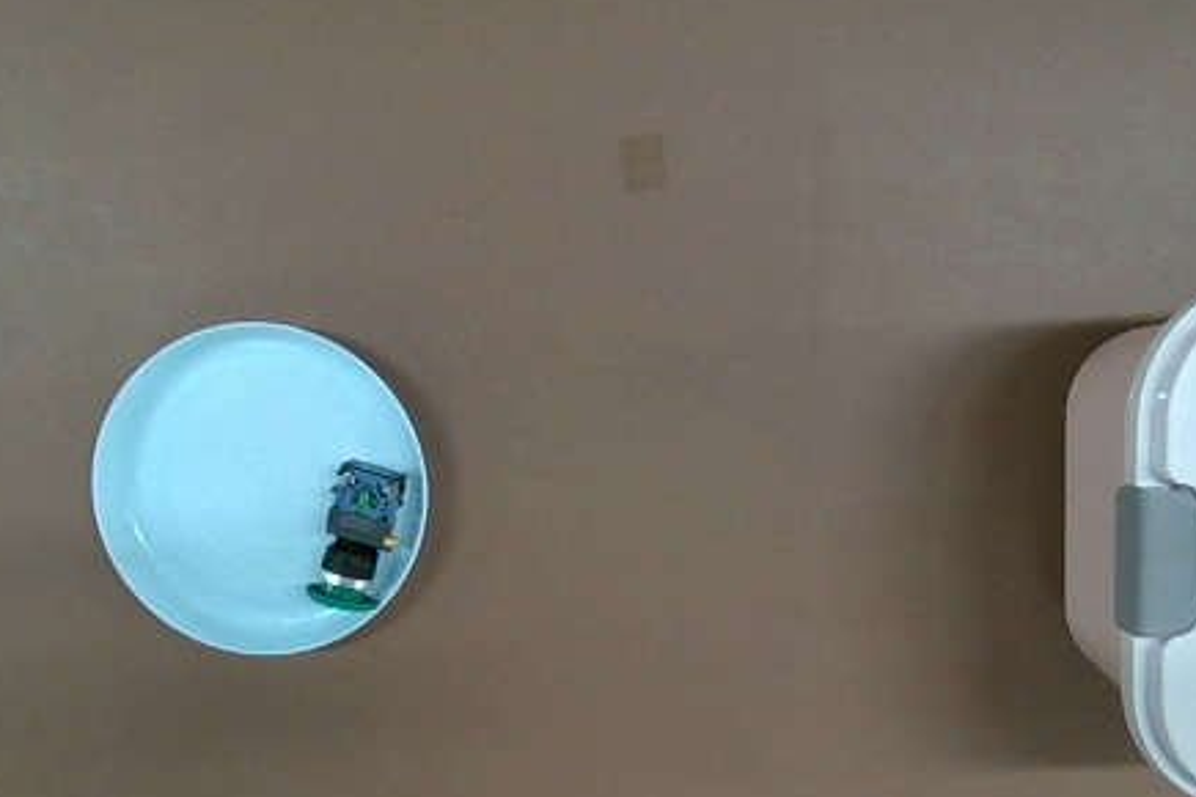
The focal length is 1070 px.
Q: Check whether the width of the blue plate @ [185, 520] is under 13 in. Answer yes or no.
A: yes
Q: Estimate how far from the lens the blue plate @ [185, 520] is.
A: 0.600 m
